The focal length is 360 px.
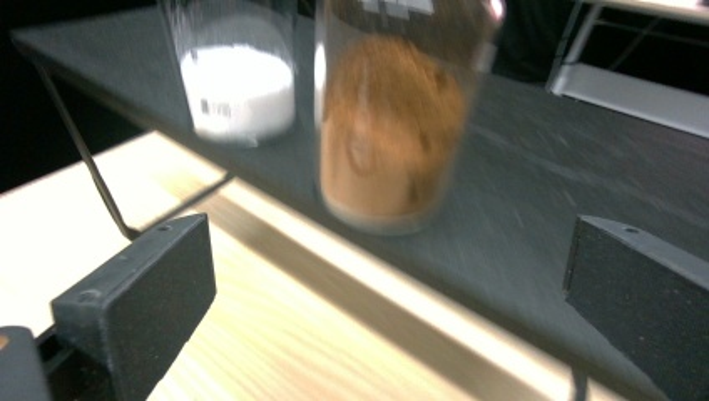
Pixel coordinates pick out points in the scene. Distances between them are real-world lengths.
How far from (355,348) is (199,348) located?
141mm

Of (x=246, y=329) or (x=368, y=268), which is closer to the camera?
(x=246, y=329)

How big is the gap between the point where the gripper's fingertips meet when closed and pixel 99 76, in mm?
281

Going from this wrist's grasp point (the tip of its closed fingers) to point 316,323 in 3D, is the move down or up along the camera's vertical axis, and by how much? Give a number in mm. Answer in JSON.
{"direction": "down", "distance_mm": 113}

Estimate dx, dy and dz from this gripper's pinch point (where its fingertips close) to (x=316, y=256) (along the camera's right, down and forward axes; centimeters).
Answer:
(-5.1, 5.8, 30.3)

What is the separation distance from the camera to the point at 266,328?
1.133 ft

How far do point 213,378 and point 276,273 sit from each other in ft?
0.390

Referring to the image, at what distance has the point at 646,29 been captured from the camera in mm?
1418

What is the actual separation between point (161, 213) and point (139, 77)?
0.221m

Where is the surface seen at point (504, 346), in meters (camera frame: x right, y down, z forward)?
(0.143, 0.140, 0.345)

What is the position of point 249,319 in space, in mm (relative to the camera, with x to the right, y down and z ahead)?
(-101, 116, 351)

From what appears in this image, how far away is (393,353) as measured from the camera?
0.335 m

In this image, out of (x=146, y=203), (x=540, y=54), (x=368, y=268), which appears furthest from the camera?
(x=540, y=54)

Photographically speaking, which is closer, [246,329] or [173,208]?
[246,329]

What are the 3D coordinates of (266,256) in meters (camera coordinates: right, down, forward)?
(-0.098, 0.064, 0.411)

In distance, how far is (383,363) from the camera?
32.7 centimetres

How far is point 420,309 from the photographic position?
0.371 meters

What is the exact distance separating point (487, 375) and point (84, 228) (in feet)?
1.536

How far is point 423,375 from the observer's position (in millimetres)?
321

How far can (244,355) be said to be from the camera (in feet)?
1.066

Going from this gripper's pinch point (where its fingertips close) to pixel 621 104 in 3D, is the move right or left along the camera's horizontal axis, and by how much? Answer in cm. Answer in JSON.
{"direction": "right", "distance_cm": 114.2}

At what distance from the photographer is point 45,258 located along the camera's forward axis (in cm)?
39.4

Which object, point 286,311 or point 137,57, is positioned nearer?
point 137,57

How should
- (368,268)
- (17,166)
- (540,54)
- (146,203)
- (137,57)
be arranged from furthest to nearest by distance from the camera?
(540,54), (17,166), (146,203), (368,268), (137,57)

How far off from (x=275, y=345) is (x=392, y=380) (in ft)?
0.360

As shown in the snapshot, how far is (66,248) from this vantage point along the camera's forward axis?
0.404 m

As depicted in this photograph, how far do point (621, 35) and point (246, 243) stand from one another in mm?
1819
